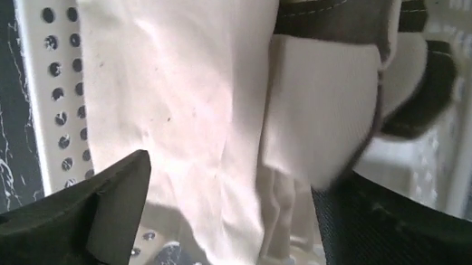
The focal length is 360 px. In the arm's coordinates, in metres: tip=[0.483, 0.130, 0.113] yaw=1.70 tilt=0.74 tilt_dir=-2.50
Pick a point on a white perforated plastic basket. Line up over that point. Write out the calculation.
White perforated plastic basket: at (469, 16)
Where the gripper would land: (234, 154)
Error right in the picture ~ 0.081 m
Error up in the picture ~ 0.057 m
Picture right, in the arm's axes = (cos(yaw), sin(yaw)) = (cos(1.70), sin(1.70)) = (-0.129, 0.992)
Picture up, in the arm's axes = (-sin(yaw), cos(yaw)) = (-0.992, -0.129)
Move = error right * picture right + error up * picture up = 0.081 * (-0.129, 0.992) + 0.057 * (-0.992, -0.129) = (-0.067, 0.073) m
New position = tip + move = (0.483, 0.130) + (-0.067, 0.073) = (0.416, 0.203) m
Length of the move = sqrt((-0.067)**2 + 0.073**2) = 0.099 m
Lined up to begin with (within 0.02 m)? 0.099 >= 0.02, so no
